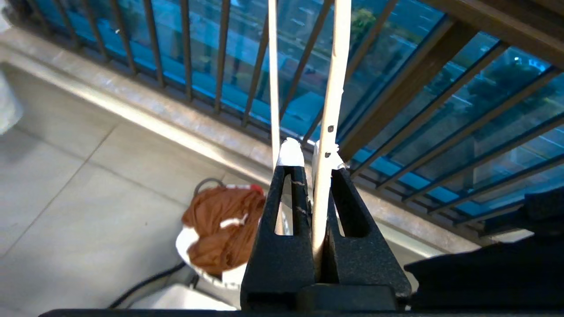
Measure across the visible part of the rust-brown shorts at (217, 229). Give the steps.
Physical span ≈ 27.9 cm
Opposite edges: (206, 271), (229, 188)
Apparent span = √((229 − 206)² + (271 − 188)²) = 86 px
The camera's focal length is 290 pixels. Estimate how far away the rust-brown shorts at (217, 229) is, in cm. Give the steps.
Distance from the camera = focal length × physical span / apparent span = 290 × 27.9 / 86 = 94.1 cm
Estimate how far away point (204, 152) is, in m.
1.370
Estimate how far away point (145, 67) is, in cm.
119.6
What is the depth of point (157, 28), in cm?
96.2
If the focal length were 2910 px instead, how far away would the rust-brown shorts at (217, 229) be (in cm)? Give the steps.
Distance from the camera = focal length × physical span / apparent span = 2910 × 27.9 / 86 = 944.1 cm
